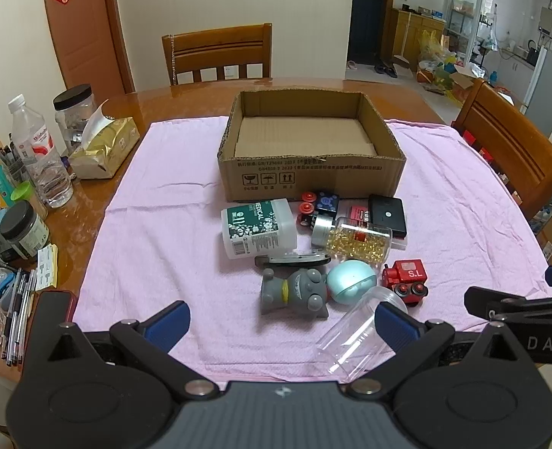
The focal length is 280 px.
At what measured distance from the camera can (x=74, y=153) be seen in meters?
0.423

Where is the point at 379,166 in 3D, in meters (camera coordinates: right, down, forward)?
(0.138, -0.078, 0.356)

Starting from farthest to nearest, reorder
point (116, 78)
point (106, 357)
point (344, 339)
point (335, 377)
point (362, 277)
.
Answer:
point (116, 78), point (362, 277), point (344, 339), point (335, 377), point (106, 357)

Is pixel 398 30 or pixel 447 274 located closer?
pixel 447 274

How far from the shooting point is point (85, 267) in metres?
0.329

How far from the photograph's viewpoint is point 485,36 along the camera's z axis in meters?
2.585

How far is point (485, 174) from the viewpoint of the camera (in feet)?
1.488

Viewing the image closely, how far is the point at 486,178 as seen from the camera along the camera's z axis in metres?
0.445

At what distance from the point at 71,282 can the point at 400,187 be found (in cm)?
52.0

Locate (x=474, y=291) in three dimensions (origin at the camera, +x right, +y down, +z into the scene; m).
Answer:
(0.124, 0.041, 0.141)

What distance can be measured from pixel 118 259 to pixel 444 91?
3.672m

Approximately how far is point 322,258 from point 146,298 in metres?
0.211

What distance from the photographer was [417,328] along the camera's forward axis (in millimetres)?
95

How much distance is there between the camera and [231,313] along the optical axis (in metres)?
0.293

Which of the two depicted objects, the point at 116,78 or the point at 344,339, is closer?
the point at 344,339

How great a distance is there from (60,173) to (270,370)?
0.471 meters

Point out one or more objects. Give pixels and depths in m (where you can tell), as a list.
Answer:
- clear plastic jar [357,336]
- white medical bottle [257,228]: 0.313 m
- teal egg-shaped case [350,281]: 0.293 m
- pink cloth [153,228]: 0.372 m
- black case [387,213]: 0.363 m
- tissue pack [103,148]: 0.429 m

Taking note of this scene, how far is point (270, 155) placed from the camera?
446mm
